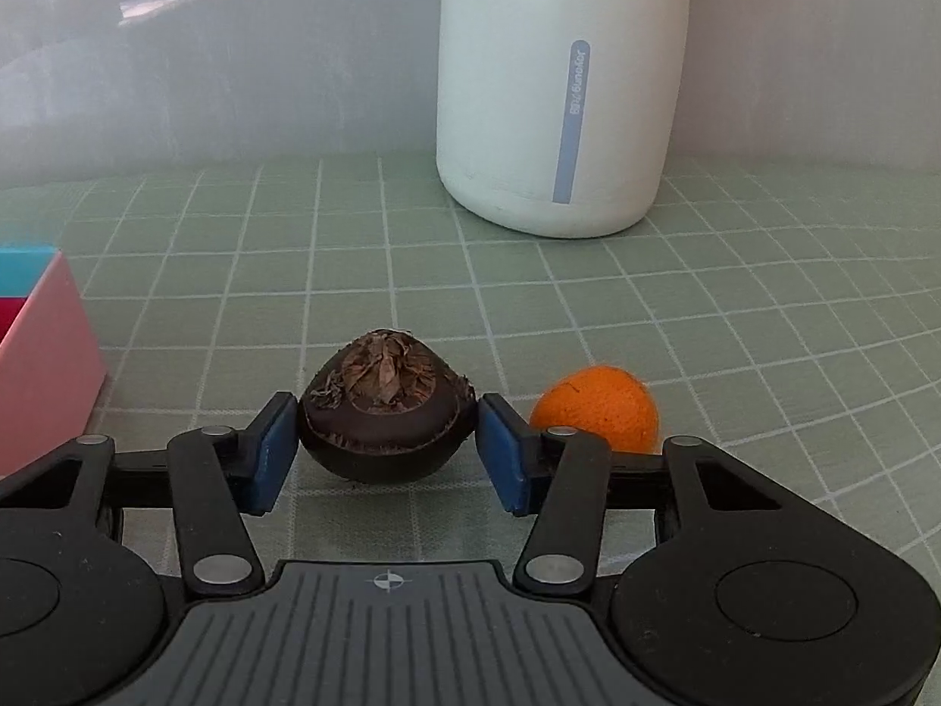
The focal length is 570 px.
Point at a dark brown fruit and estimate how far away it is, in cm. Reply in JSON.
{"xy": [382, 414], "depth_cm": 12.9}
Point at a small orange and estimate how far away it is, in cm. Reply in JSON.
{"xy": [601, 401], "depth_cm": 14.1}
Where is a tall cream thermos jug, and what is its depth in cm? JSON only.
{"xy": [564, 10], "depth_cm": 21.1}
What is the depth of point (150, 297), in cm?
23.8
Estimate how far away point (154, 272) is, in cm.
25.3
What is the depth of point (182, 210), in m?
0.30
